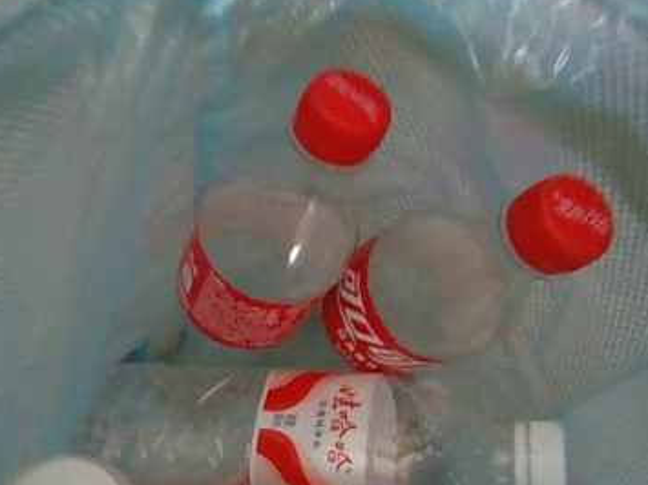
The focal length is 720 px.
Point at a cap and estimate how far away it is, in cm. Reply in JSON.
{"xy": [344, 108], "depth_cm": 22.9}
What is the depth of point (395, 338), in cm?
28.1
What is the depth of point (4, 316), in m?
0.218
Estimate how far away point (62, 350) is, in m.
0.262
